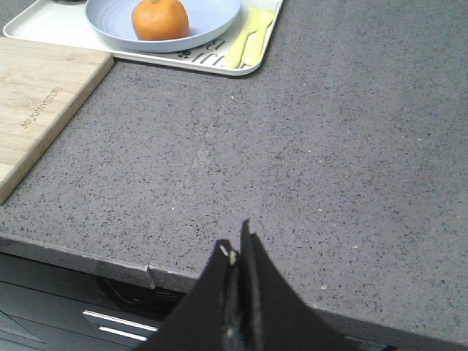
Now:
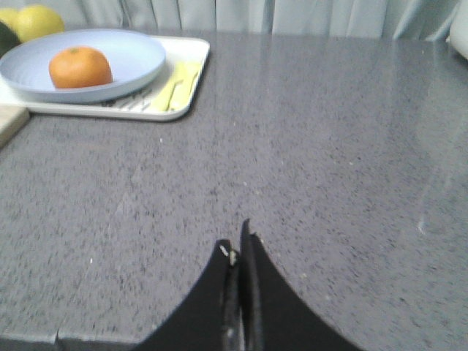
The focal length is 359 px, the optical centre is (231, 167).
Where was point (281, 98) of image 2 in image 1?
[356, 57]
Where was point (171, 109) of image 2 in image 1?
[243, 64]
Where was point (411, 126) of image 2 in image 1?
out of view
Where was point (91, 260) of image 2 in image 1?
[172, 208]
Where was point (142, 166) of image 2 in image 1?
[214, 123]
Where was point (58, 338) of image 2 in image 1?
[149, 268]
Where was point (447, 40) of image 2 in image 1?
out of view
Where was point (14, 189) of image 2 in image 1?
[106, 135]
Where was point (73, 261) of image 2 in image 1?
[158, 207]
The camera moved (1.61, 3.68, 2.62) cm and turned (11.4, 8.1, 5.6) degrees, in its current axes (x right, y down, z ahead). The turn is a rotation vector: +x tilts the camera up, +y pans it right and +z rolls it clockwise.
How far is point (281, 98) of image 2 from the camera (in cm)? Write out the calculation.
Same point in image 1: (356, 57)
Lens distortion: small
Corrected for the turn = (356, 57) rotated by (-11.4, -8.1, -5.6) degrees = (291, 126)
Parallax in y = 126 - 98 = 28 px
Pixels from centre = 126 - 167 = -41 px
Depth = (focal length * move down - pixels from centre * move ahead) / parallax = (359 * 3.68 - (-41) * 2.62) / 28 = (1321.12 - (-107.42)) / 28 = 1428.54 / 28 = 51.0 cm
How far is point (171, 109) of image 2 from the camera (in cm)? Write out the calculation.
Same point in image 1: (243, 64)
Lens distortion: small
Corrected for the turn = (243, 64) rotated by (-11.4, -8.1, -5.6) degrees = (186, 139)
Parallax in y = 139 - 109 = 30 px
Pixels from centre = 139 - 167 = -28 px
Depth = (focal length * move down - pixels from centre * move ahead) / parallax = (359 * 3.68 - (-28) * 2.62) / 30 = (1321.12 - (-73.36)) / 30 = 1394.48 / 30 = 46.5 cm
